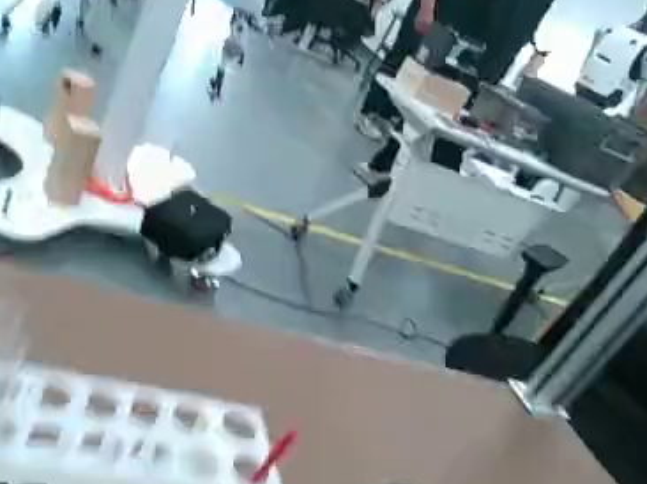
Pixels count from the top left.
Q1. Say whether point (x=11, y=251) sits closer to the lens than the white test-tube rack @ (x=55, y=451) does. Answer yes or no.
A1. no

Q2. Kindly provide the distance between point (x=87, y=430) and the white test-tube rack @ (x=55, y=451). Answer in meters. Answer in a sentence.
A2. The distance of point (x=87, y=430) from the white test-tube rack @ (x=55, y=451) is about 0.02 m.

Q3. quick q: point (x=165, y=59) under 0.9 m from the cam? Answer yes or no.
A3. no

